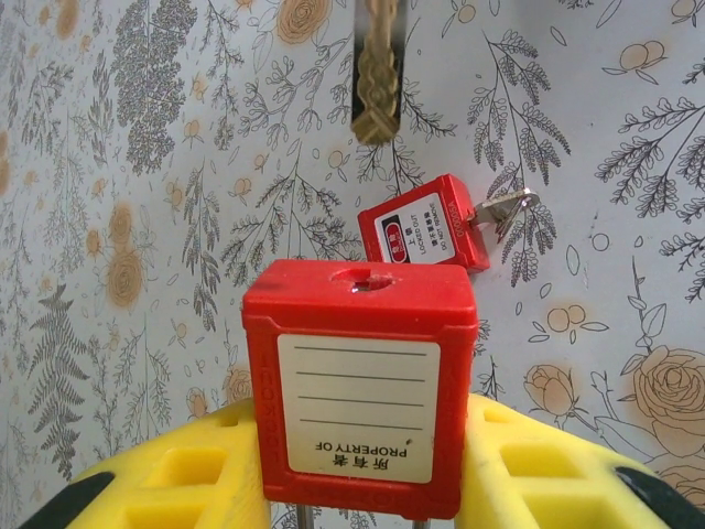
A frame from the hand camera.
What distance separates the point at (x=404, y=497) from the camera?
1: 9.9 centimetres
2: 16.9 centimetres
3: 5.8 centimetres
=> 3: 5.8 centimetres
camera to the point at (x=465, y=32) distance pls
1: 27.3 centimetres
2: 19.2 centimetres
=> 2: 19.2 centimetres
The point at (x=617, y=335) — depth?
1: 21.2 centimetres
2: 7.6 centimetres
3: 15.0 centimetres
4: 10.7 centimetres
=> 3: 15.0 centimetres
Depth comparison between the point at (x=391, y=146) and the point at (x=577, y=259): which is farther?
1: the point at (x=391, y=146)
2: the point at (x=577, y=259)
=> 1: the point at (x=391, y=146)
